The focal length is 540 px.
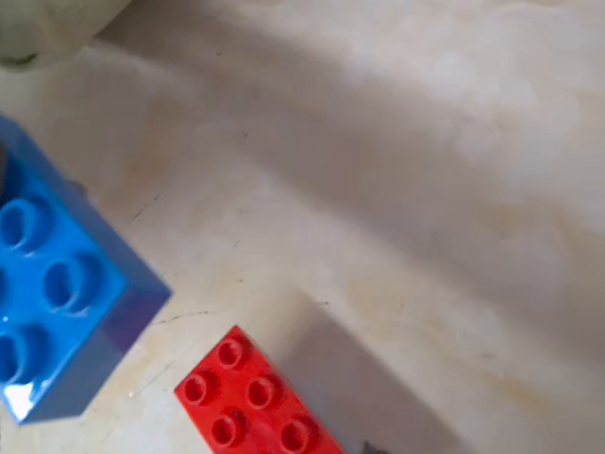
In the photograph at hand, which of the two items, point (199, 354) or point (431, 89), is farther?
point (431, 89)

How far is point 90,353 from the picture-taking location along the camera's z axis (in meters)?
0.093

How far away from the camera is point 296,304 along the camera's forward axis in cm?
23.5

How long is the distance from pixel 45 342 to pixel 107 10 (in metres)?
0.206

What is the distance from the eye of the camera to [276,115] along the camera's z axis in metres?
0.276

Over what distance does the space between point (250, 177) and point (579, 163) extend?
129 mm

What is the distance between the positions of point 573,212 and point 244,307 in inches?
4.97

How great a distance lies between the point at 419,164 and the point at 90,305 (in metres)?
0.181

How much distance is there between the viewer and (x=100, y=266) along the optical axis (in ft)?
0.301

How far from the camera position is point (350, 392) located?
21.7cm

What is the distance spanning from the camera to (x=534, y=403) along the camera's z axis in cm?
20.3

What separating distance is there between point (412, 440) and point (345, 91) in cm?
14.5

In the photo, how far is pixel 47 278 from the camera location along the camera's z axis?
8.9 cm

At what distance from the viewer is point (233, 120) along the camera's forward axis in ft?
0.926

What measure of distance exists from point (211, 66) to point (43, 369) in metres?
0.239

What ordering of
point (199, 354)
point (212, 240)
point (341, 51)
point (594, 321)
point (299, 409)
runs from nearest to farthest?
point (299, 409) < point (594, 321) < point (199, 354) < point (212, 240) < point (341, 51)

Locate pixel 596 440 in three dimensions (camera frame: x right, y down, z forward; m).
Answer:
(0.085, 0.059, 0.196)

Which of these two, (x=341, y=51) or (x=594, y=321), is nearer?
(x=594, y=321)

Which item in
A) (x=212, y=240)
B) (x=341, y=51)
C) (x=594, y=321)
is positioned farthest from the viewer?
(x=341, y=51)

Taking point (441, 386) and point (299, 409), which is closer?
point (299, 409)

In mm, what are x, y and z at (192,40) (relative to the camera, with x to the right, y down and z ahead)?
(-66, -105, 314)

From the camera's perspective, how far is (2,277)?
0.095 metres

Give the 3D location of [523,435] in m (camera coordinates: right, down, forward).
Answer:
(0.066, 0.061, 0.200)
